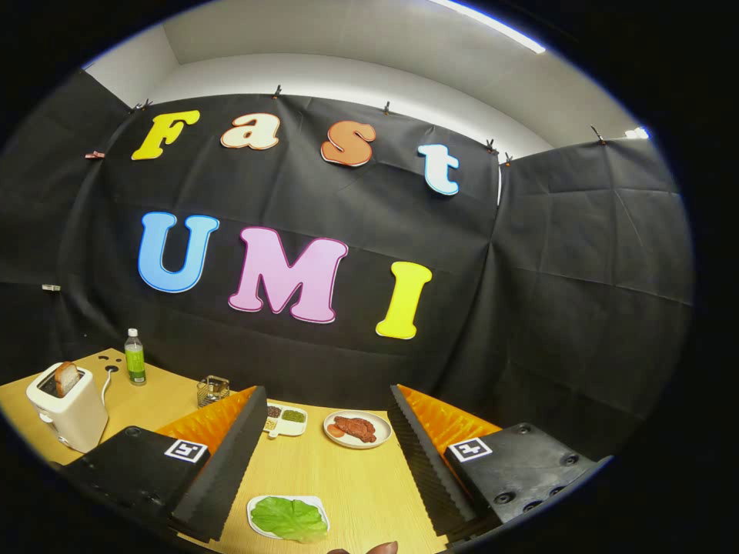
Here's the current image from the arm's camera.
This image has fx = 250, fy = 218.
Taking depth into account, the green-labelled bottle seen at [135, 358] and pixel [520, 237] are 137.4 centimeters apart.
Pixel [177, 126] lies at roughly 65.0 centimeters from the camera.
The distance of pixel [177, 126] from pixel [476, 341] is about 160.5 centimeters.
